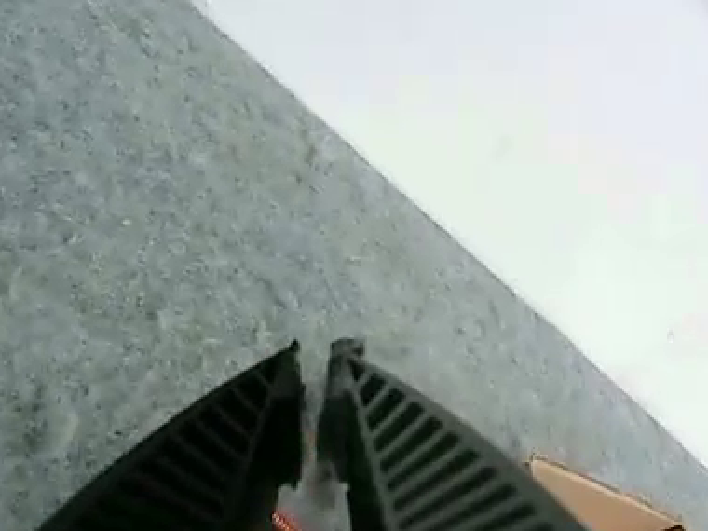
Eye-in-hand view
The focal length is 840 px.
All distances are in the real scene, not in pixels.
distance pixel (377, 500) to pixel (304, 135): 36.1cm.
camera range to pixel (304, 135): 45.1cm.
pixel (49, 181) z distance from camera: 28.4cm.
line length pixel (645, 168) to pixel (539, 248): 8.2cm.
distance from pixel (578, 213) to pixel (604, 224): 2.0cm.
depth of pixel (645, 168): 50.3cm.
